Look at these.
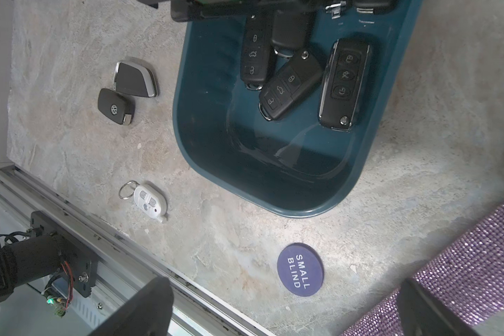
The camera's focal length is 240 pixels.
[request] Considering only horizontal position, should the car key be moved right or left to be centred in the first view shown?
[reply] left
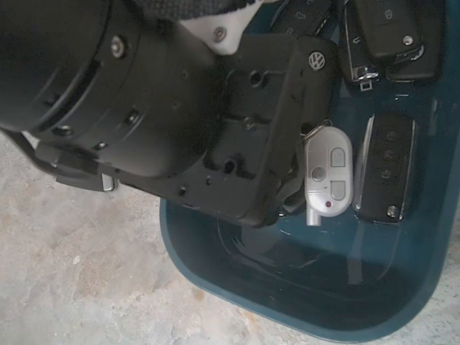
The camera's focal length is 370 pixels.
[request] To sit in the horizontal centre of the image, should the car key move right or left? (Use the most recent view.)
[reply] left
